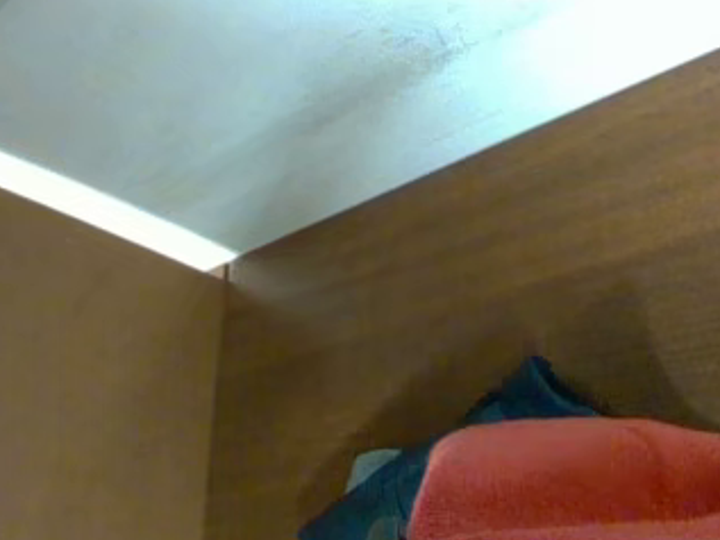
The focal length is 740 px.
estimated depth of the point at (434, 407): 0.616 meters
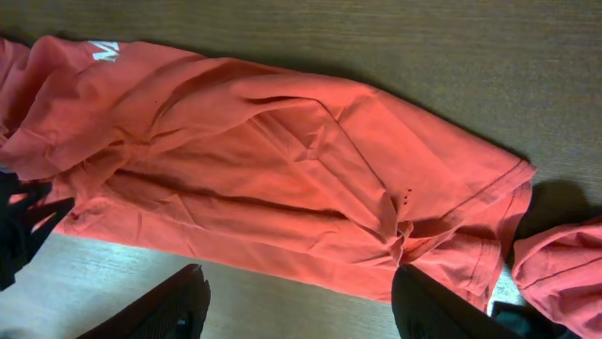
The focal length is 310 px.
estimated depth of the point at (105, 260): 0.423 meters
